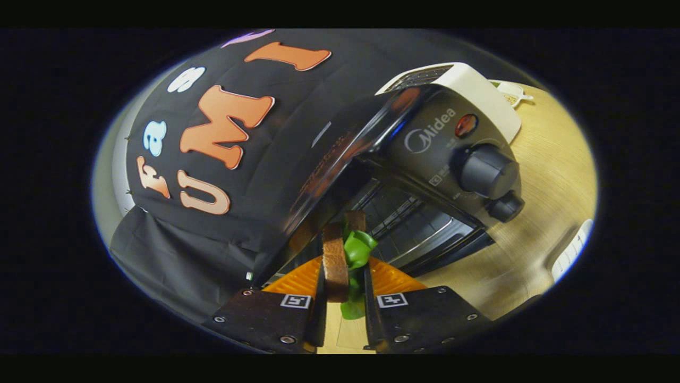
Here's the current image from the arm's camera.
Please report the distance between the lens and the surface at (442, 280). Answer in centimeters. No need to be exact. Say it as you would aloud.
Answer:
Sixteen centimetres
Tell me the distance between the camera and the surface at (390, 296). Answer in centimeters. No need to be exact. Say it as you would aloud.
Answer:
Seven centimetres
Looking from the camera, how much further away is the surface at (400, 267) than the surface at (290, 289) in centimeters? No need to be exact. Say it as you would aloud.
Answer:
Thirteen centimetres
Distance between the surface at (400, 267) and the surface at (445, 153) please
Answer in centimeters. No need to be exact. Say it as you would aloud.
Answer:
Nineteen centimetres
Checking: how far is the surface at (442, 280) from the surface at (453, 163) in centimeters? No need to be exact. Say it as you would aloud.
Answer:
Seventeen centimetres
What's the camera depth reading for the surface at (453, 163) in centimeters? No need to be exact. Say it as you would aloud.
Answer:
Eight centimetres
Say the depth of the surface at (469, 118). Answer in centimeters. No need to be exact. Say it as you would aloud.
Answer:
Seven centimetres
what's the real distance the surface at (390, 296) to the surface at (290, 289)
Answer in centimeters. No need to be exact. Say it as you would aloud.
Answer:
Six centimetres
